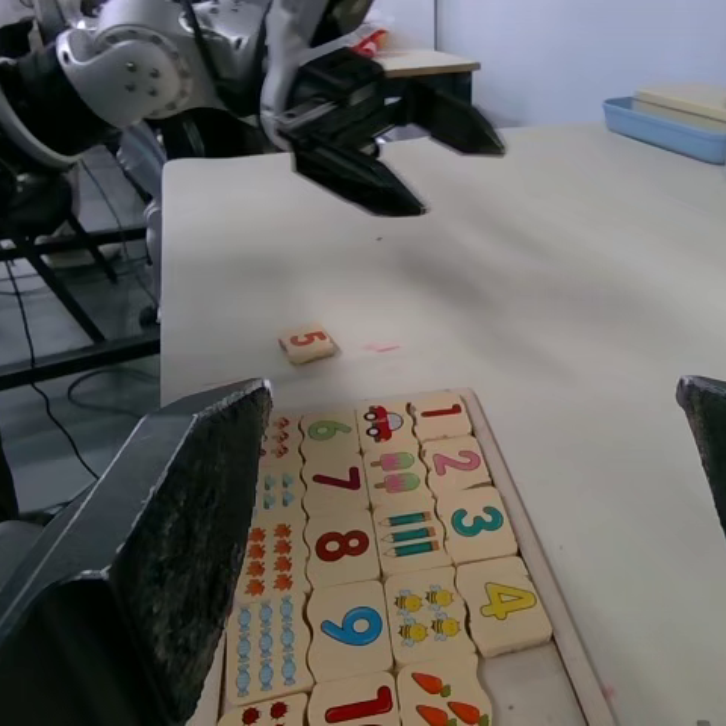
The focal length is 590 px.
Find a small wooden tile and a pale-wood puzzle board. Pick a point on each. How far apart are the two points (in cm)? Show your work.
Small wooden tile: pixel (507, 616), depth ≈ 20.7 cm
Pale-wood puzzle board: pixel (542, 684), depth ≈ 19.1 cm
Difference across the image ≈ 1.8 cm
Depth difference = 20.7 − 19.1 = 1.6 cm
Distance = √(difference across the image² + depth difference²) = √(1.8² + 1.6²) = 2.4 cm
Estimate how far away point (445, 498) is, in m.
0.255
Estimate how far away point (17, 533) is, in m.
0.389
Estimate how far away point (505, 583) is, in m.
0.219
